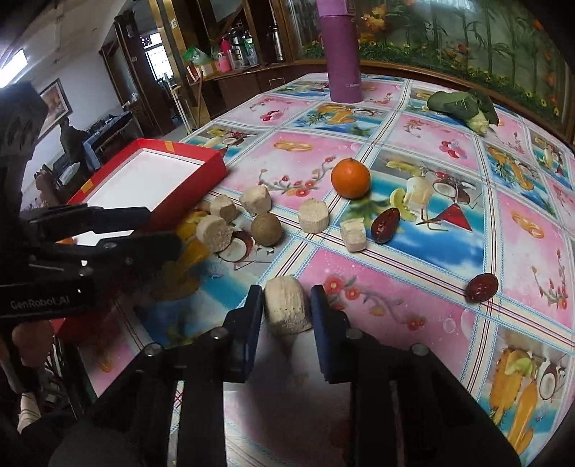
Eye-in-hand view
Q: Which is nearer to the camera, would you say: the point at column 359, row 137 or the point at column 244, row 230? Answer in JSON.
A: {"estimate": "point at column 244, row 230"}
Q: I want to know how far the point at column 435, row 80 is from the point at column 169, row 158. (Unit: inches) Round it. Answer in JSON.
A: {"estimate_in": 47}
Q: Depth reading at the point at column 203, row 84 (inches)? Round it. Answer in JSON.
A: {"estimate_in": 60}
Q: how far is the point at column 203, row 84 from the point at column 251, row 86 in real life
(Unit: inches) Round it. Answer in JSON.
A: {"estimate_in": 26}
Q: Please tell me whether the point at column 120, row 177 or the point at column 251, row 86 is farther from the camera. Answer in JSON.
A: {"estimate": "point at column 251, row 86"}
